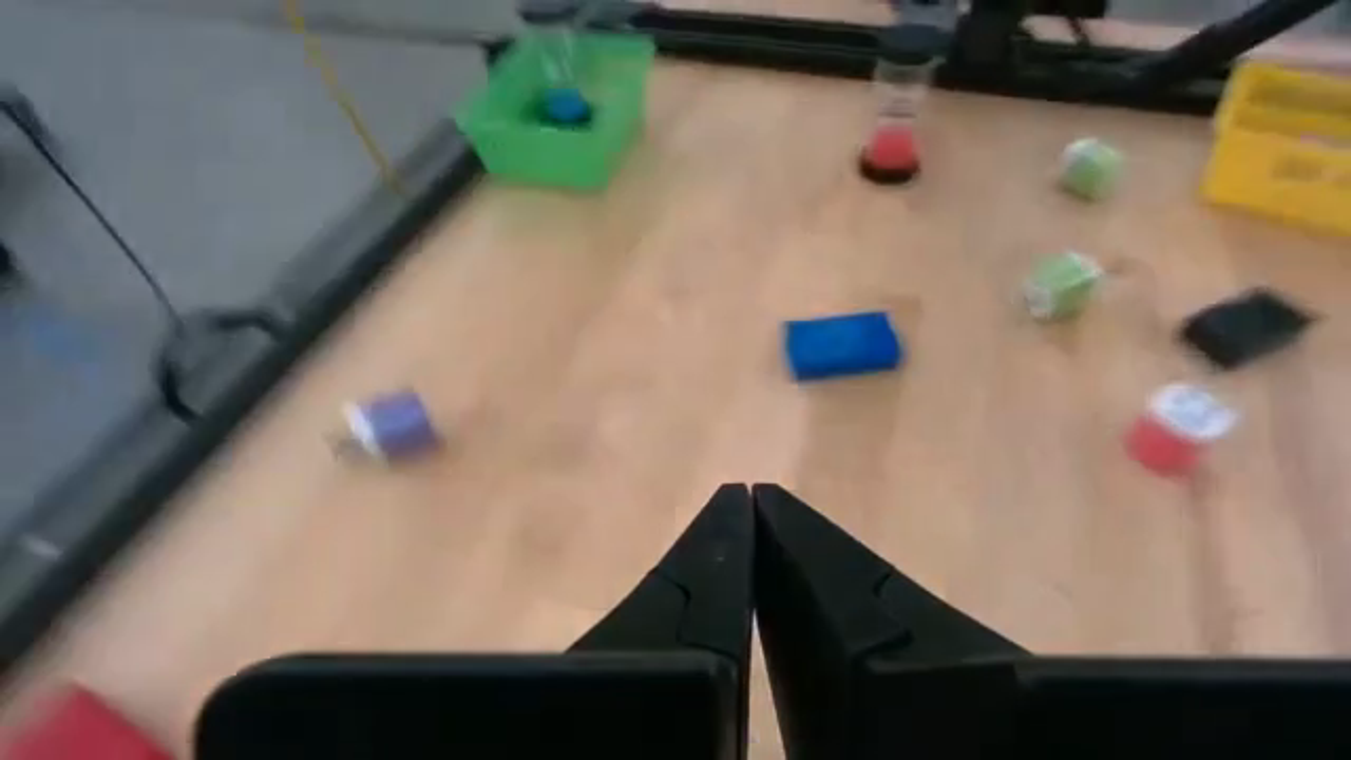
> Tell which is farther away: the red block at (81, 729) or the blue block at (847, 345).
blue block
